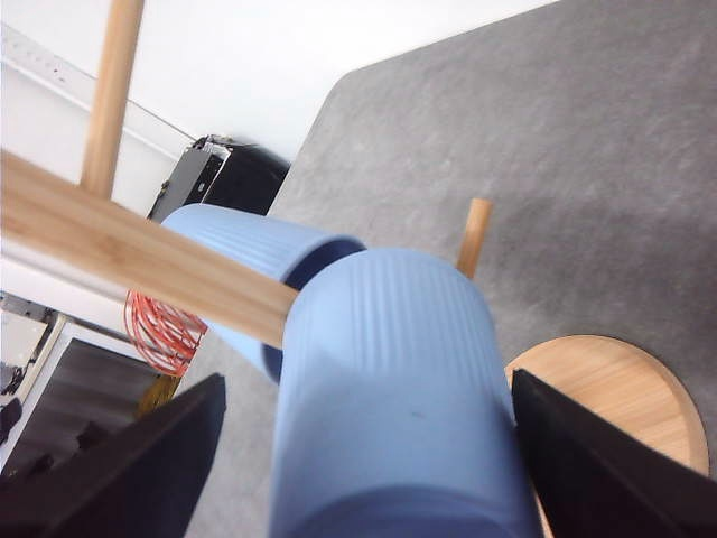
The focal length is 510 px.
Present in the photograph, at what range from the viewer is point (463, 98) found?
583 mm

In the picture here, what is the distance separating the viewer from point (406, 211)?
574 mm

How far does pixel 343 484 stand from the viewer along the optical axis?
0.092 metres

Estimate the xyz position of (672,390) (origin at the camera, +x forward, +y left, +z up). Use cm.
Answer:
(28.5, -17.0, -6.9)

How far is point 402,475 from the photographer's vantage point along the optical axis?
9.1 centimetres

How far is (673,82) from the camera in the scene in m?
0.380

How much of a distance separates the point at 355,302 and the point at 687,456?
0.770ft

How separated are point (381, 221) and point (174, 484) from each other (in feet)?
1.702

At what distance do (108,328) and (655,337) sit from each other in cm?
233.4

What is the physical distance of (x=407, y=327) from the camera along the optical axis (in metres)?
0.120

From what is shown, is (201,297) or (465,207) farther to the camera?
(465,207)

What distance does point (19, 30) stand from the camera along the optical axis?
1.650 metres

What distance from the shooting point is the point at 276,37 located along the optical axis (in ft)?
3.006

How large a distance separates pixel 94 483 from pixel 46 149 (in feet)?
6.898

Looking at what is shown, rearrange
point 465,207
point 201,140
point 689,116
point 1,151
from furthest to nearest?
point 201,140
point 465,207
point 689,116
point 1,151

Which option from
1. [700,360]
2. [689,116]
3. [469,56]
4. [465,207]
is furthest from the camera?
[469,56]

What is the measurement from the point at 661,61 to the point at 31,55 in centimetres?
193.8

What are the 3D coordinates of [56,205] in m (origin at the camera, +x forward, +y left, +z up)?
(0.153, 0.094, 0.019)

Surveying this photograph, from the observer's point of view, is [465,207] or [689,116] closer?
[689,116]

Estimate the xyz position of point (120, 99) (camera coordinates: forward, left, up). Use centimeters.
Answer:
(16.8, 8.2, 5.6)

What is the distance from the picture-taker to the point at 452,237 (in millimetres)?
496

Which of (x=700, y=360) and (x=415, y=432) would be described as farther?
(x=700, y=360)

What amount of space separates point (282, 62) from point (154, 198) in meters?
1.245
